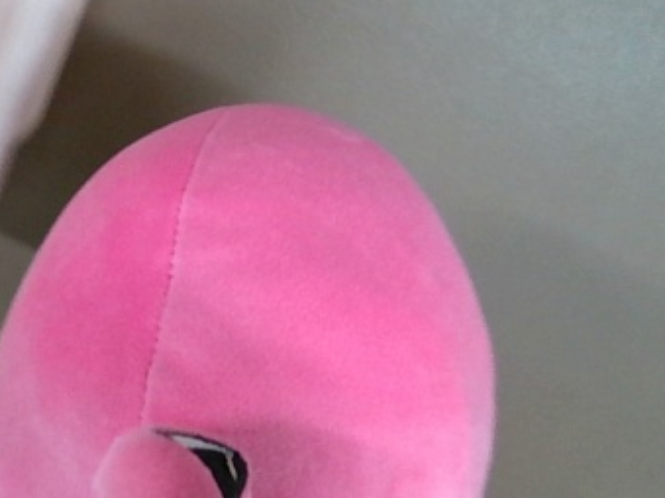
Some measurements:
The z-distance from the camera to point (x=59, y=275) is 18.8 centimetres.
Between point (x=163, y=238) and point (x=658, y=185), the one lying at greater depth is point (x=658, y=185).
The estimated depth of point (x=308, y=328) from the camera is 17.3 centimetres.
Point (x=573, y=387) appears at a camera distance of 50.4 centimetres.
